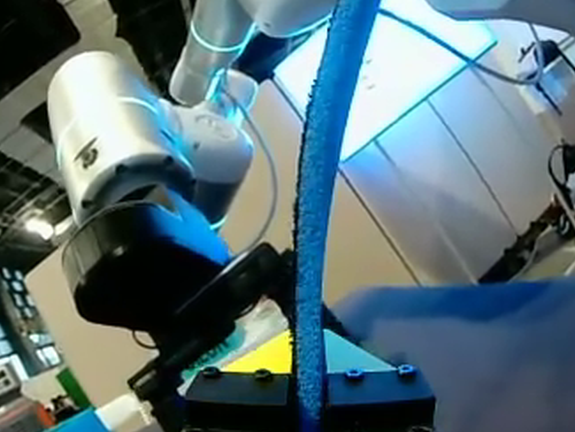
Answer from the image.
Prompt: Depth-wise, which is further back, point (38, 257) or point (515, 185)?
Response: point (38, 257)

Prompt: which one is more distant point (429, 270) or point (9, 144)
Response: point (9, 144)

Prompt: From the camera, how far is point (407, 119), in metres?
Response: 2.26 m

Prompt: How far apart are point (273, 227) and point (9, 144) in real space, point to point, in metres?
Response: 4.56 m

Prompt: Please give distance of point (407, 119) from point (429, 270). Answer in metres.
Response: 0.96 m

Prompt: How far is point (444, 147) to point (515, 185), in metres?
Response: 0.60 m

